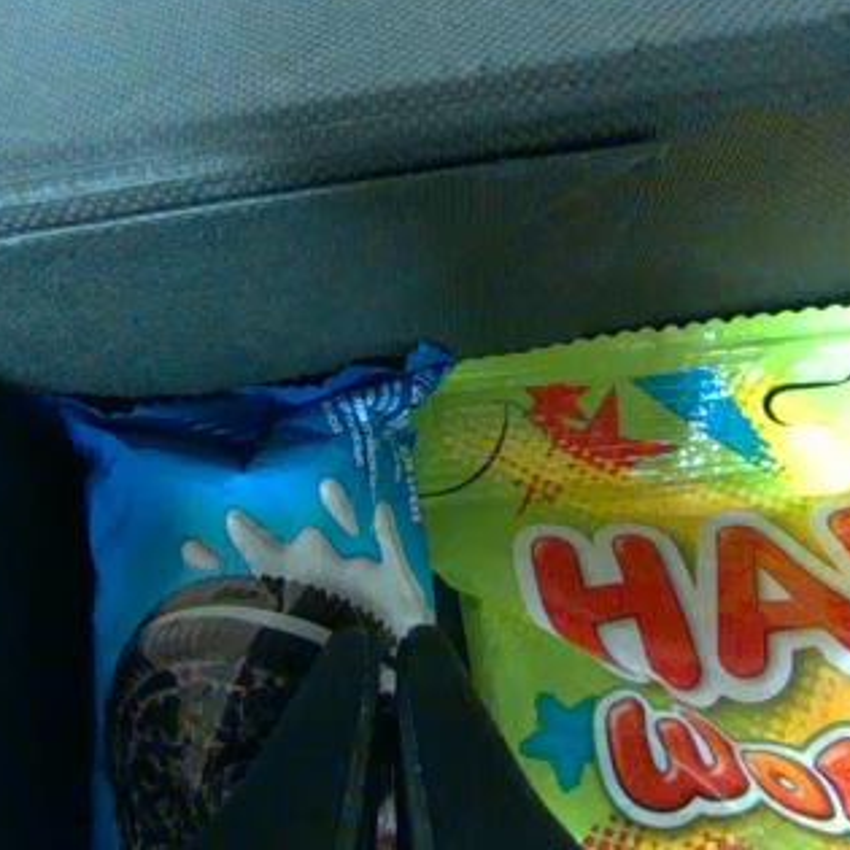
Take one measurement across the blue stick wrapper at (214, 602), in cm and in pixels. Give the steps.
Physical size ≈ 3.7 cm
Endpoints: (96, 612), (429, 585)
Apparent size = √((429 − 96)² + (612 − 585)²) = 334 px
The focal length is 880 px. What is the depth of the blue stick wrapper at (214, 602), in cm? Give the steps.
Distance from the camera = focal length × physical size ÷ apparent size = 880 × 3.7 ÷ 334 = 9.7 cm
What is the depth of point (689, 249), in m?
0.092
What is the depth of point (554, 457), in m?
0.113
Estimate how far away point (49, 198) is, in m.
0.068
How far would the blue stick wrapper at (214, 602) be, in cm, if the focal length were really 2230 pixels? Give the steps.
Distance from the camera = focal length × physical size ÷ apparent size = 2230 × 3.7 ÷ 334 = 24.7 cm
